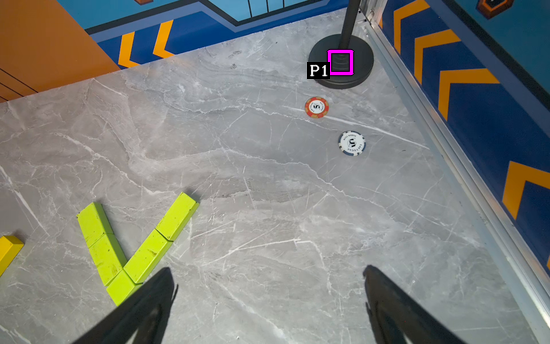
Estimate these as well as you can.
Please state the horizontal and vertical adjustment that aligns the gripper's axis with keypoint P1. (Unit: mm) right: 124 mm and up: 91 mm
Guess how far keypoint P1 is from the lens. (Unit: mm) 343 mm
